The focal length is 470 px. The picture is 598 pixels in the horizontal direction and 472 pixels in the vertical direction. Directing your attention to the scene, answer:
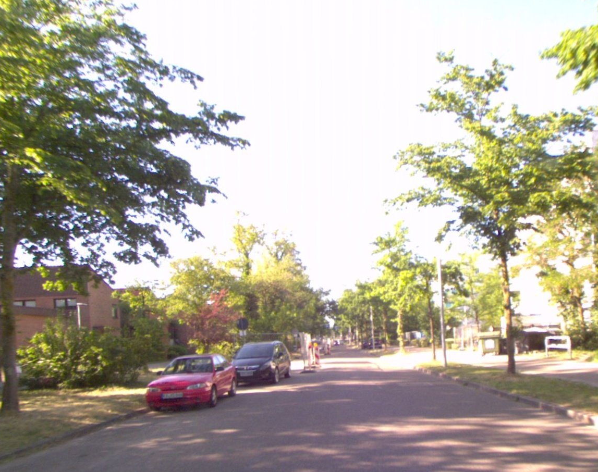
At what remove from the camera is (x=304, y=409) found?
35.7ft

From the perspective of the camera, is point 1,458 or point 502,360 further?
point 502,360

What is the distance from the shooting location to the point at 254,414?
10704 millimetres

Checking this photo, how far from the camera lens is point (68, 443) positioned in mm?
8811

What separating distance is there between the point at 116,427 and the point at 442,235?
33.3 feet

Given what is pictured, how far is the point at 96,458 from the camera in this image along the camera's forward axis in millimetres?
7497

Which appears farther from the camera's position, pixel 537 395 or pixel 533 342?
pixel 533 342

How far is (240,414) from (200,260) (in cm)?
3491

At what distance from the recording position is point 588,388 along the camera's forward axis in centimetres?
1146

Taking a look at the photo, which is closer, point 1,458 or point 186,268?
point 1,458

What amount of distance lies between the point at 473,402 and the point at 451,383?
4.90 meters

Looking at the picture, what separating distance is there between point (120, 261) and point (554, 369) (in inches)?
646

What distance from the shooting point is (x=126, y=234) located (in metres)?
16.7

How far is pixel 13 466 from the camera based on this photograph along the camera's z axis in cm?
735

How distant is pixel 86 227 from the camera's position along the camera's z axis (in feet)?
45.4

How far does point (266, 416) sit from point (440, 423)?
397cm

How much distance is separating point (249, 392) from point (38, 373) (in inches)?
280

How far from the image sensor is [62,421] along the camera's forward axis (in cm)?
1053

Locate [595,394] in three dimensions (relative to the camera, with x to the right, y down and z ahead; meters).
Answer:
(7.23, 3.72, 10.29)

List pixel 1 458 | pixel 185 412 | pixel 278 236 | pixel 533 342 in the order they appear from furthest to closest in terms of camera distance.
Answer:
1. pixel 278 236
2. pixel 533 342
3. pixel 185 412
4. pixel 1 458

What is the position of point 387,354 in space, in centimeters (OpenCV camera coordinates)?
(773, 1012, 3948)

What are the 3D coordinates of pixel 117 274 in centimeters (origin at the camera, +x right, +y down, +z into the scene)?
(-605, 141, 1702)

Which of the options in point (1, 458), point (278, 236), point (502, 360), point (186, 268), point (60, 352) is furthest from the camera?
point (278, 236)
